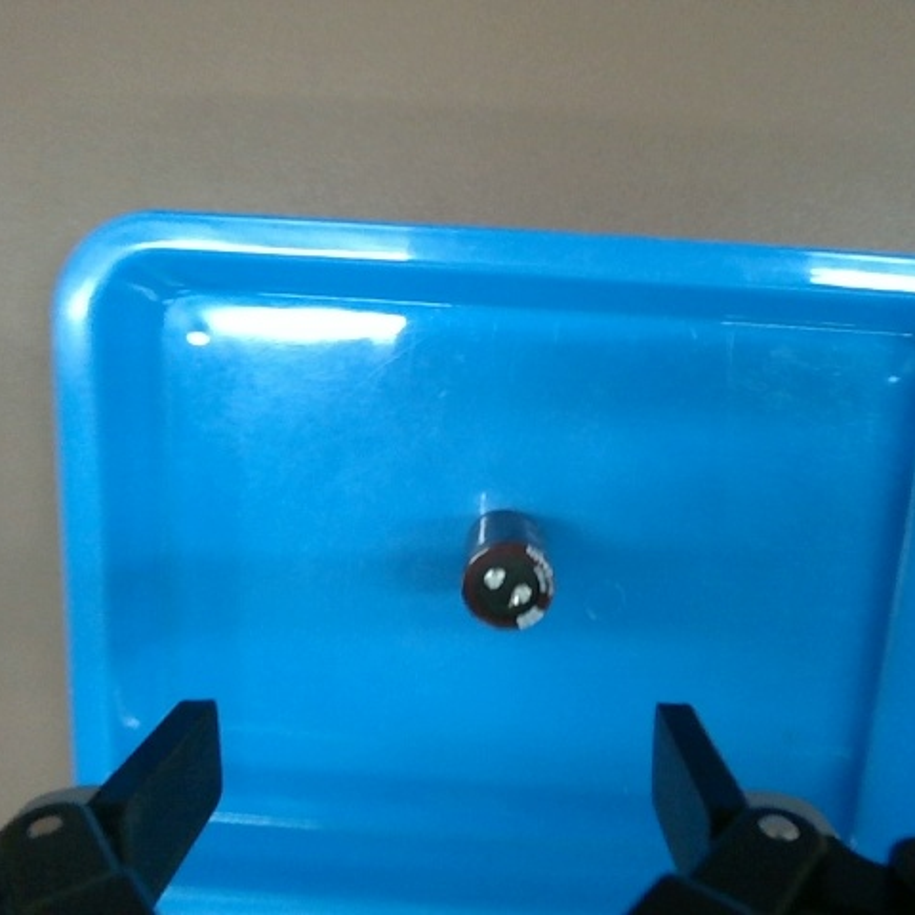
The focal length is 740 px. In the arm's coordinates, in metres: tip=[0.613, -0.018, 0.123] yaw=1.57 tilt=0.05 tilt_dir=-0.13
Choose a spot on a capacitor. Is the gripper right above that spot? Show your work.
Capacitor: pixel (511, 569)
Going straight down, the gripper lands at: (458, 580)
Offset right in the picture ≈ 0.020 m
Offset up in the picture ≈ 0.019 m
Picture right, in the arm's axes = (cos(yaw), sin(yaw)) = (cos(1.57), sin(1.57)) = (0.001, 1.000)
Picture up, in the arm's axes = (-sin(yaw), cos(yaw)) = (-1.000, 0.001)
Move = offset right × picture right + offset up × picture up = 0.020 × (0.001, 1.000) + 0.019 × (-1.000, 0.001) = (-0.019, 0.020) m
Target = tip + move = (0.613, -0.018) + (-0.019, 0.020) = (0.594, 0.002) m
Distance to move = √((-0.019)² + 0.020²) = 0.028 m
Lined up (within 0.02 m)? 0.028 ≥ 0.02, so no
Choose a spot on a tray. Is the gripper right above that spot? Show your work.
Tray: pixel (534, 239)
Going straight down, the gripper lands at: (458, 580)
Offset right in the picture ≈ 0.029 m
Offset up in the picture ≈ 0.123 m
Picture right, in the arm's axes = (cos(yaw), sin(yaw)) = (cos(1.57), sin(1.57)) = (0.001, 1.000)
Picture up, in the arm's axes = (-sin(yaw), cos(yaw)) = (-1.000, 0.001)
Move = offset right × picture right + offset up × picture up = 0.029 × (0.001, 1.000) + 0.123 × (-1.000, 0.001) = (-0.123, 0.029) m
Target = tip + move = (0.613, -0.018) + (-0.123, 0.029) = (0.490, 0.011) m
Distance to move = √((-0.123)² + 0.029²) = 0.126 m
Lined up (within 0.02 m)? 0.126 ≥ 0.02, so no
